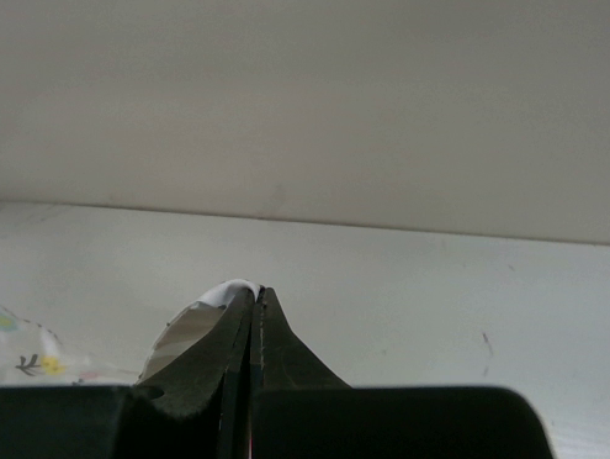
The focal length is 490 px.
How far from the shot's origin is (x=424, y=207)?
0.519m

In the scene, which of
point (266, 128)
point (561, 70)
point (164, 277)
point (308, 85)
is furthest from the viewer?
point (164, 277)

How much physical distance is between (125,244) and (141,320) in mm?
126

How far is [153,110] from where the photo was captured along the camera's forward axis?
49.6 cm

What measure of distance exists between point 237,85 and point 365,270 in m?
0.240

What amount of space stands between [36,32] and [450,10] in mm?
367

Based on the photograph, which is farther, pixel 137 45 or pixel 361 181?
pixel 361 181

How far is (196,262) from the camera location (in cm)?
60.2

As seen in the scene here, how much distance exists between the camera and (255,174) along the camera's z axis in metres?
0.546

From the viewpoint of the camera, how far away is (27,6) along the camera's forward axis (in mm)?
415

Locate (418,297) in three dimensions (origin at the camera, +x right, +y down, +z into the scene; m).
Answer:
(0.117, 0.071, 0.511)

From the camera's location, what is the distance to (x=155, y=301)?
22.88 inches

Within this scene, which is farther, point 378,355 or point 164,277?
point 164,277

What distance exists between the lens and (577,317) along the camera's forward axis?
0.467 meters

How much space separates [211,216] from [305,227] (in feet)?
0.436

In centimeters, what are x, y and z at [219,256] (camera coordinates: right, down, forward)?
(-10.6, 3.3, 59.9)

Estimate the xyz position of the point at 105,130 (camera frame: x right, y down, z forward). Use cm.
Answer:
(-22.9, -11.4, 54.5)

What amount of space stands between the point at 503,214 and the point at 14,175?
2.156ft

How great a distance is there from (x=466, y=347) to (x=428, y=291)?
0.222 ft

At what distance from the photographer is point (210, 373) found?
0.082 m

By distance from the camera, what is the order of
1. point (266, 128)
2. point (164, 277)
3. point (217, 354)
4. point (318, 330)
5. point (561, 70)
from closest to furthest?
point (217, 354), point (561, 70), point (266, 128), point (318, 330), point (164, 277)

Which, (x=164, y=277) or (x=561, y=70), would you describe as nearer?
(x=561, y=70)

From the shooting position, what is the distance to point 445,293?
1.665ft
